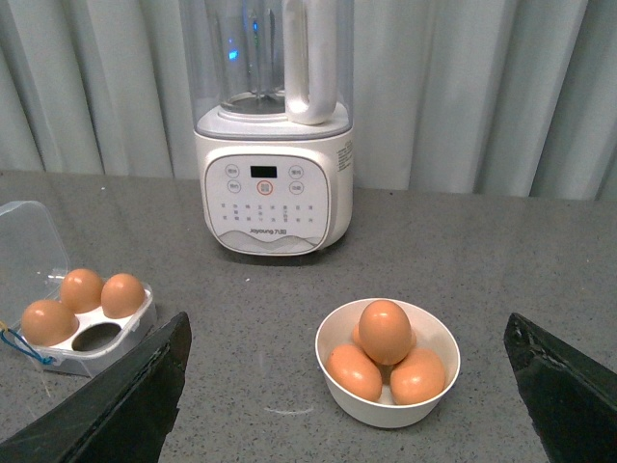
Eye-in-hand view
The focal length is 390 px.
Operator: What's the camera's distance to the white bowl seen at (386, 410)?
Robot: Approximately 28 cm.
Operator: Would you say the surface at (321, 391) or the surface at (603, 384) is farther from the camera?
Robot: The surface at (321, 391).
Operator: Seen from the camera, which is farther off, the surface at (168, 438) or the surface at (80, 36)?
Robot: The surface at (80, 36).
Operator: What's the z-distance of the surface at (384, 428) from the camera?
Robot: Approximately 31 cm.
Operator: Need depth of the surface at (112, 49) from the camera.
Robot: Approximately 63 cm.
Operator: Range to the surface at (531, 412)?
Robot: Approximately 9 cm.
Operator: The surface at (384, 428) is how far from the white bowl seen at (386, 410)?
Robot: Approximately 4 cm.
